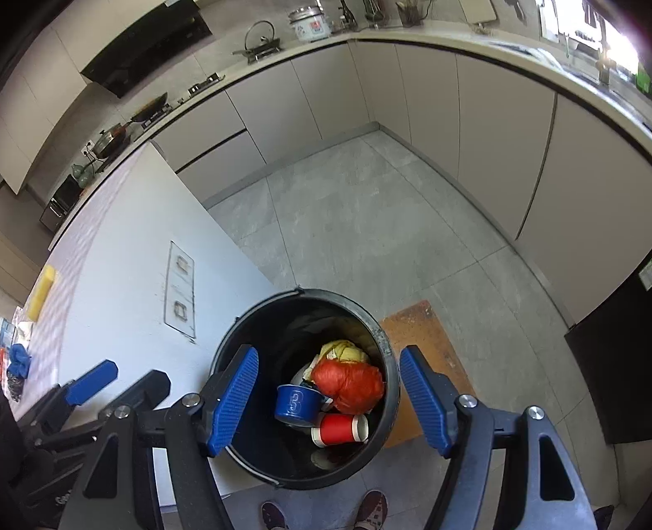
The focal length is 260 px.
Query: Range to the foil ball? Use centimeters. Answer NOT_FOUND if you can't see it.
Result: NOT_FOUND
Query: Depth reading at the brown mat? Use centimeters. Answer NOT_FOUND if you can't see it.
Result: 47.4
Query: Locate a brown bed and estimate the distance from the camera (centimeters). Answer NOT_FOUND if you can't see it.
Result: NOT_FOUND
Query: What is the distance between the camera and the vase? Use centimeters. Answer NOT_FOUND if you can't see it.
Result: NOT_FOUND
